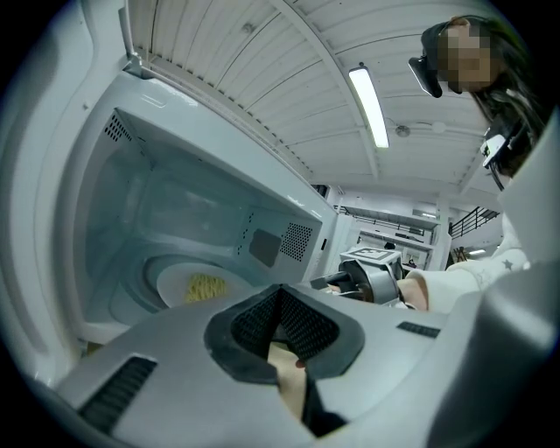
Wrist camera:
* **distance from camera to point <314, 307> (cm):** 6.9
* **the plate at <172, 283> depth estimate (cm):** 14.4
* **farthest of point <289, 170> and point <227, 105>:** point <227, 105>
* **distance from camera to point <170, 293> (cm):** 12.6
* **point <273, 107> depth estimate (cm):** 187.2
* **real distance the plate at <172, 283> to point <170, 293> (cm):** 2.2
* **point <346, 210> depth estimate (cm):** 291.7
